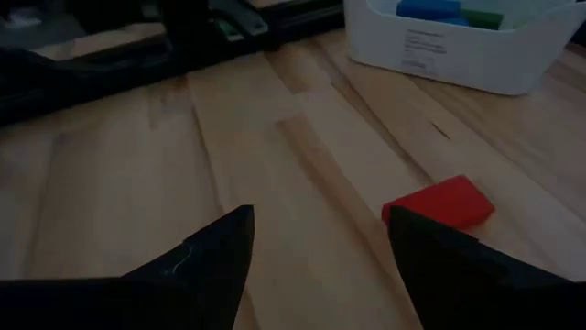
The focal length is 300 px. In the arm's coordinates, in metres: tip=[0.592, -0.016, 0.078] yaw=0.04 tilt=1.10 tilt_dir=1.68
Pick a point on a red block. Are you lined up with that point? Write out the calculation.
Red block: pixel (450, 202)
Going straight down, the gripper lands at: (333, 294)
Error right in the image ≈ 0.077 m
Error up in the image ≈ 0.046 m
Image right, in the arm's axes = (cos(yaw), sin(yaw)) = (cos(0.04), sin(0.04)) = (0.999, 0.040)
Image up, in the arm's axes = (-sin(yaw), cos(yaw)) = (-0.040, 0.999)
Move = error right * image right + error up * image up = 0.077 * (0.999, 0.040) + 0.046 * (-0.040, 0.999) = (0.075, 0.049) m
Target = tip + move = (0.592, -0.016) + (0.075, 0.049) = (0.667, 0.033) m
Distance to move = sqrt(0.075^2 + 0.049^2) = 0.090 m
Lined up (within 0.02 m)? 0.090 >= 0.02, so no
